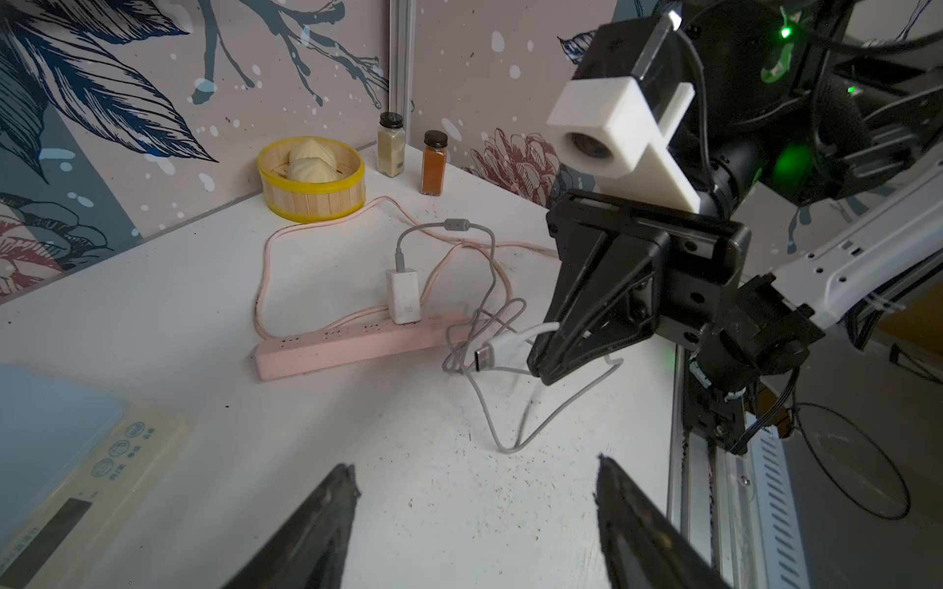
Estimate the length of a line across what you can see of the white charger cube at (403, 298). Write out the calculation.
Real span ≈ 5.7 cm
Endpoints: (401, 271), (405, 323)
Span in pixels = √((405 - 401)² + (323 - 271)²) = 52 px
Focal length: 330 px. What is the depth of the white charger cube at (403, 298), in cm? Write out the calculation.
Depth = focal length × real span / span in pixels = 330 × 5.7 / 52 = 36.2 cm
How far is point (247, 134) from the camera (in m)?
0.573
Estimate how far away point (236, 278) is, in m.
0.439
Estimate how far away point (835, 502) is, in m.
0.373
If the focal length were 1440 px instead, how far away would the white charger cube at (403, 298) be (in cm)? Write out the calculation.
Depth = focal length × real span / span in pixels = 1440 × 5.7 / 52 = 157.8 cm
